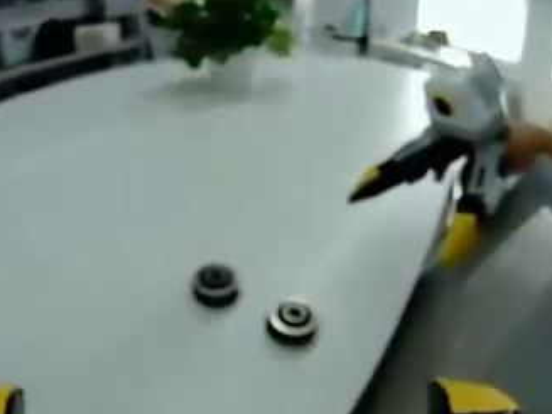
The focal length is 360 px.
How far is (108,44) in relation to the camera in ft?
7.184

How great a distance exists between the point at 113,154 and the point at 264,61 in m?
0.998

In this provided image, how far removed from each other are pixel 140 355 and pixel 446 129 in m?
0.345

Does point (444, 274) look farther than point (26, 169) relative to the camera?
No

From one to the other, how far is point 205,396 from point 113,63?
296.8cm

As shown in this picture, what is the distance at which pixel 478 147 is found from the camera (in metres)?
0.301

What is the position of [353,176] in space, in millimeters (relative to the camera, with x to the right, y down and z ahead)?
(123, -48, 556)

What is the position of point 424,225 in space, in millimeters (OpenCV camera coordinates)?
(203, 23, 459)

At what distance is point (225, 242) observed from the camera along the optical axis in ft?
1.274

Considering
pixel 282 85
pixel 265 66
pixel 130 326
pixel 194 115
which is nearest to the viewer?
pixel 130 326

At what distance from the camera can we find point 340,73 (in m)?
1.331

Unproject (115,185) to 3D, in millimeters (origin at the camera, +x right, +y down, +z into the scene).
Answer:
(-224, -33, 469)

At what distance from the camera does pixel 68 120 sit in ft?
2.272

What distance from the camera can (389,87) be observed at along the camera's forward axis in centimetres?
122.3

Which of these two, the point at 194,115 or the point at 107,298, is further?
the point at 194,115

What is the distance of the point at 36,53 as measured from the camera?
177.1cm

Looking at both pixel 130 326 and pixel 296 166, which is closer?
pixel 130 326

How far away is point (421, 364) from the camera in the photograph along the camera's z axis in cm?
27.1

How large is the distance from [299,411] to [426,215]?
346 millimetres

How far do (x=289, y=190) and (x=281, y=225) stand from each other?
86mm

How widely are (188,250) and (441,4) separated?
527.6 centimetres

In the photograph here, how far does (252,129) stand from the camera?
27.17 inches

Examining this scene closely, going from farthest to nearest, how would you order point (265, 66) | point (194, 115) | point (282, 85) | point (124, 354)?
point (265, 66) → point (282, 85) → point (194, 115) → point (124, 354)
